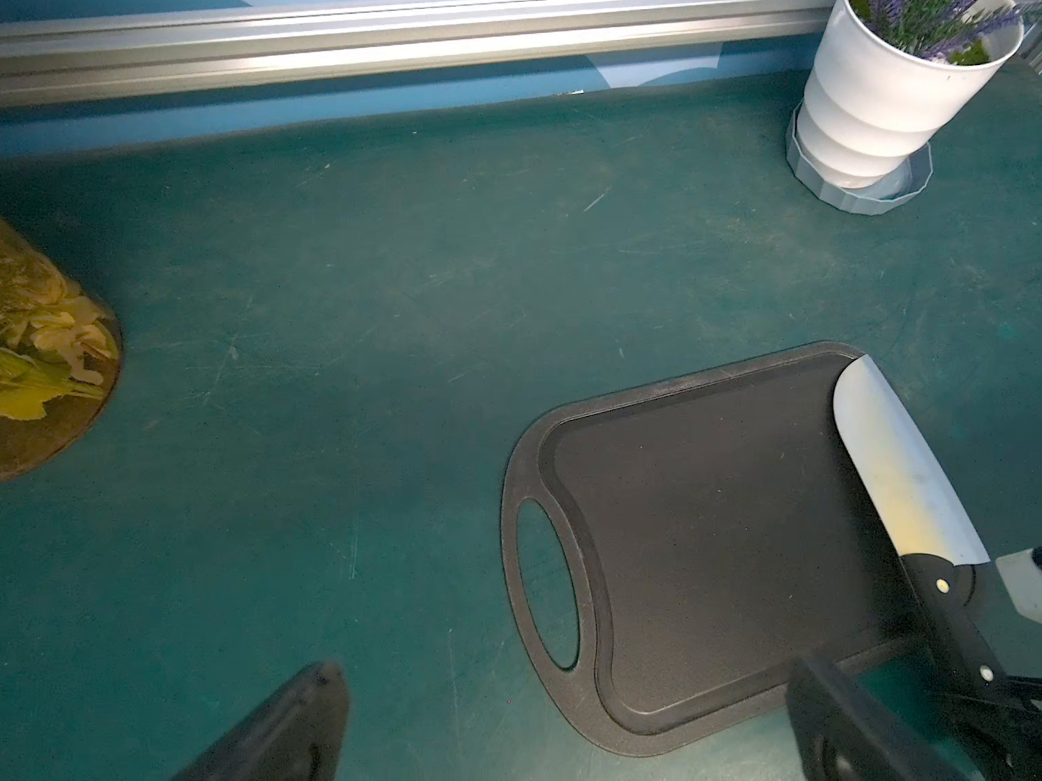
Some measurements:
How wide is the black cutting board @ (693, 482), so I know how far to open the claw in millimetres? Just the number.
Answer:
249
